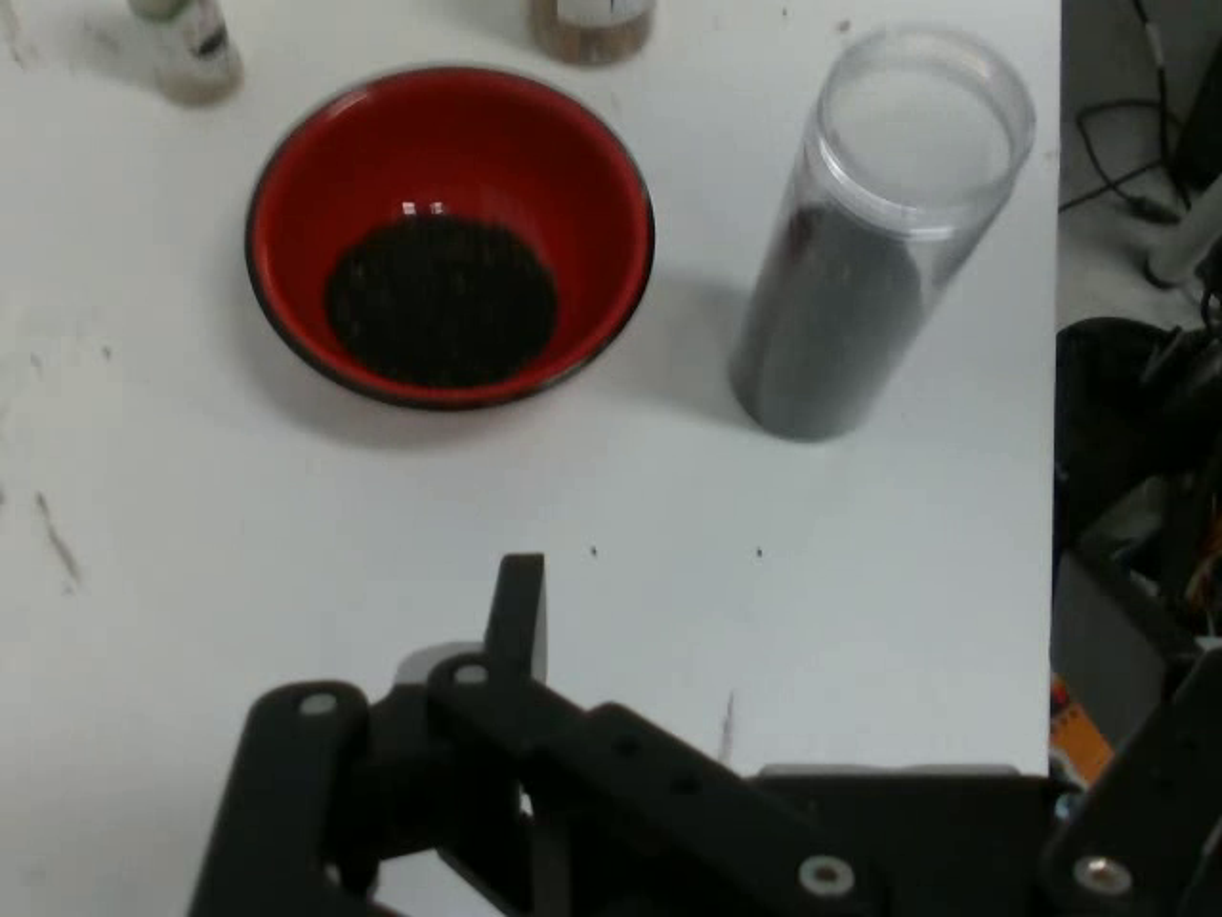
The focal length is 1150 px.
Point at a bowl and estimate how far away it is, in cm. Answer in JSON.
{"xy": [453, 234], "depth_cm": 50.3}
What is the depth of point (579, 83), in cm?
54.9
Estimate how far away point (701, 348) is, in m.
0.500
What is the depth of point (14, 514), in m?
0.454
